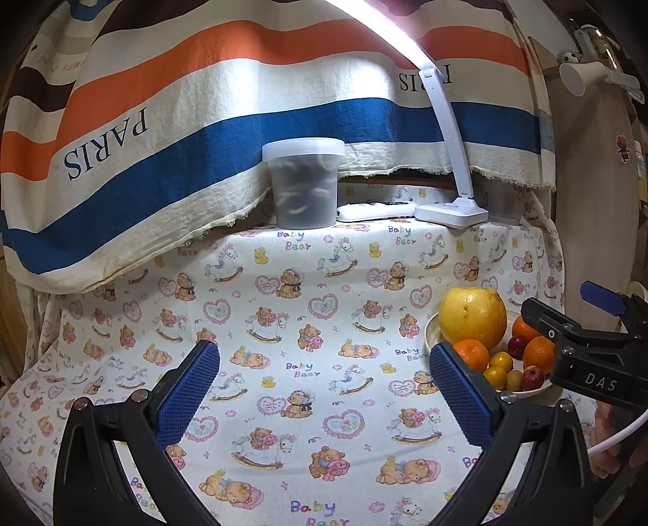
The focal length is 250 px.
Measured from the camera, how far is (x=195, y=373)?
0.084 metres

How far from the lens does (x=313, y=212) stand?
0.945 feet

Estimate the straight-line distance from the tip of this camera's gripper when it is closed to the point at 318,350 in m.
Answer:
0.173

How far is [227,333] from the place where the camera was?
287 mm

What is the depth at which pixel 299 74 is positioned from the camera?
27.6 cm

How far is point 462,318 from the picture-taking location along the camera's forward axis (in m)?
0.239

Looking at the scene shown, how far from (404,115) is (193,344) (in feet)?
1.543

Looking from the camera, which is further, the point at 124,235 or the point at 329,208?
the point at 329,208

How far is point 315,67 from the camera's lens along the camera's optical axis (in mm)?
267

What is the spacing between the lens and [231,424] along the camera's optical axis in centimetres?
18.3

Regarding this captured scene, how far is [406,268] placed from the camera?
0.304 metres

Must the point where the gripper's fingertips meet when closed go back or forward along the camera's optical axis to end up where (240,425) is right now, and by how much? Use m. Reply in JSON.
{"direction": "forward", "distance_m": 0.054}

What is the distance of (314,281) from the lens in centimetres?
29.1

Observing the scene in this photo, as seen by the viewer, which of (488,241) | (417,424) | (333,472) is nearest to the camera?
(333,472)

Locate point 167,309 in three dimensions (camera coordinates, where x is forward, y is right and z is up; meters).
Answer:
(0.273, -0.198, -0.051)

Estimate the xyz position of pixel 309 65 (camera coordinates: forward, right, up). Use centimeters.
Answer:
(26.7, -1.8, 29.3)

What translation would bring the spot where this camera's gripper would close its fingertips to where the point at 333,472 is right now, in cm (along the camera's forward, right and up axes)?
(0.9, 0.9, -11.7)

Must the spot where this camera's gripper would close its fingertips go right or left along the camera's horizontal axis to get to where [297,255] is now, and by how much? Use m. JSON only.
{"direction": "left", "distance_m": 0.028}

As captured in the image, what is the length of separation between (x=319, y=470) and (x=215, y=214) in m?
0.260

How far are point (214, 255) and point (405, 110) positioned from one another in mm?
372

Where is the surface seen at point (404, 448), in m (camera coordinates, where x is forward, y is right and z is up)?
(0.155, 0.066, -0.145)

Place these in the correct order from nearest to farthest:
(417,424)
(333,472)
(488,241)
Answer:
(333,472) → (417,424) → (488,241)

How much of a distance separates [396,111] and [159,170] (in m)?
0.337

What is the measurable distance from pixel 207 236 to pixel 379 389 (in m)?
0.253

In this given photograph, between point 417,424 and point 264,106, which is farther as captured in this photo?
point 264,106

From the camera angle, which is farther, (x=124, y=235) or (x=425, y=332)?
(x=425, y=332)

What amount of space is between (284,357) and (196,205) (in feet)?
0.654
